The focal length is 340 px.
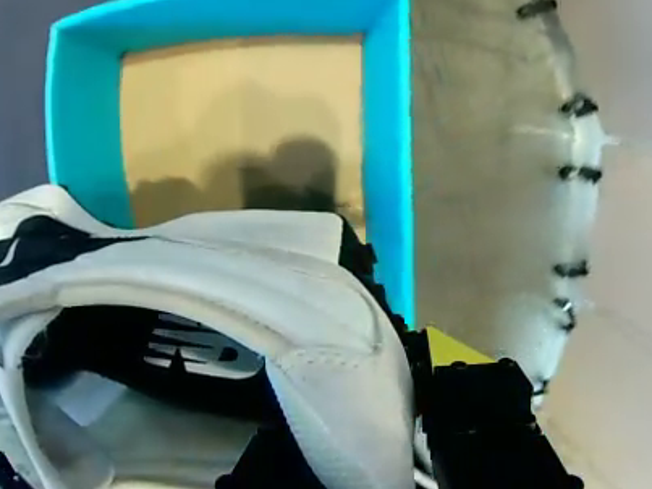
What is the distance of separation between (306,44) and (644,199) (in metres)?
1.424

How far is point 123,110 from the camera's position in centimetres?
32.2

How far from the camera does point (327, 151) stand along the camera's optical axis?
1.193 ft

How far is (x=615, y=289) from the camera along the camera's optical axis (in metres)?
1.131

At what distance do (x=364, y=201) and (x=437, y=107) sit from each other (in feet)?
2.996

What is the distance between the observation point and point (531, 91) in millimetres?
1099

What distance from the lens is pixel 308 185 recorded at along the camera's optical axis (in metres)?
0.375

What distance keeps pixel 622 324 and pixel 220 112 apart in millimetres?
1702

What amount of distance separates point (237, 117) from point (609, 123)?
146.2 centimetres

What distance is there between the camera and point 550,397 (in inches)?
63.10

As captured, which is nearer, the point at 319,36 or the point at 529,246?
the point at 319,36

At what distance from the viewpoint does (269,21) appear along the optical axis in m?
0.273

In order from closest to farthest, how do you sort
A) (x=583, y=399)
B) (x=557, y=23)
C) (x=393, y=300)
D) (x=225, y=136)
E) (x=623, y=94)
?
1. (x=393, y=300)
2. (x=225, y=136)
3. (x=623, y=94)
4. (x=557, y=23)
5. (x=583, y=399)

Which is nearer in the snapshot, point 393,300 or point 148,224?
point 393,300

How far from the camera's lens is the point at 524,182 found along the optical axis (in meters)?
1.231

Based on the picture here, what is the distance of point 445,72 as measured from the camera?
1061 mm

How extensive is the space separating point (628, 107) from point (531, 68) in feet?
1.465

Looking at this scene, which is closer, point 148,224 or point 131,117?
point 131,117

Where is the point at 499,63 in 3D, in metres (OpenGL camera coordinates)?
(0.648, 0.699, -1.058)

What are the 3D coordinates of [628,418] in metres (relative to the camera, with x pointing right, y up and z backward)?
(1.337, -0.914, -0.979)

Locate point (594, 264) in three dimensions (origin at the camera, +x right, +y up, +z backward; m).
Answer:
(1.273, -0.139, -1.272)

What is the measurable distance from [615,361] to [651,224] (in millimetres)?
694

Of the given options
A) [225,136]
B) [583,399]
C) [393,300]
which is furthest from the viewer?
[583,399]
